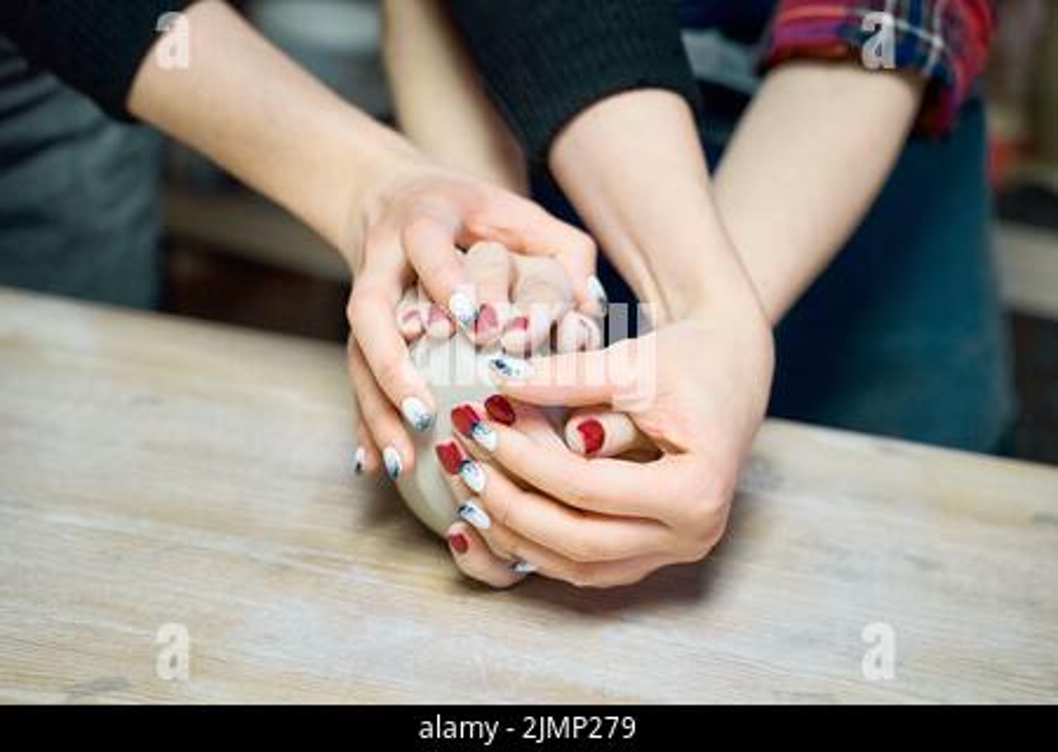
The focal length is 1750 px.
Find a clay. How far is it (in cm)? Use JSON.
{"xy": [450, 391], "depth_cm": 72.7}
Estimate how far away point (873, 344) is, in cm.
103.0
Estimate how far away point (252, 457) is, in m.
0.815
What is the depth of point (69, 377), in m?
0.865
